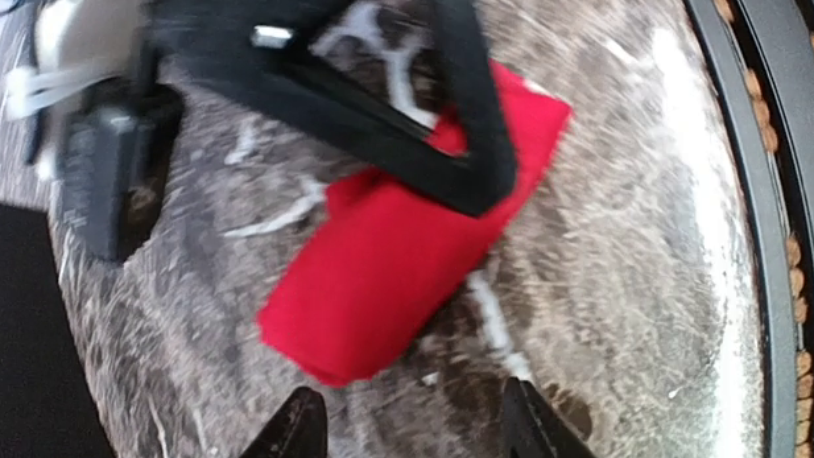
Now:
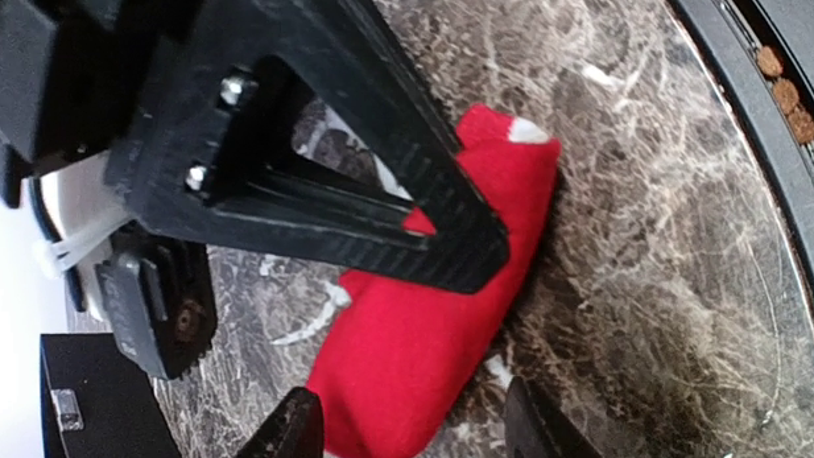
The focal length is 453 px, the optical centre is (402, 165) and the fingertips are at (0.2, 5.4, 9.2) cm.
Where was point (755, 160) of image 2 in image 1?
[730, 150]
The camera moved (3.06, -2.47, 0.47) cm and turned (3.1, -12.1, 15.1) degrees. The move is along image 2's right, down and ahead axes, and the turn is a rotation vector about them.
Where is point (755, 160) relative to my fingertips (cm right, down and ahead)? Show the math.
Match in image 1: (730, 150)
Lens distortion: too large to triangulate
Depth ~ 8.0 cm
Right of the camera ~ 7.9 cm
Down from the camera ~ -0.1 cm
Offset = (right, down, depth) - fingertips = (7.9, -0.1, 8.0) - (0.2, 5.4, 9.2) = (7.7, -5.5, -1.2) cm
Between the fingers? no
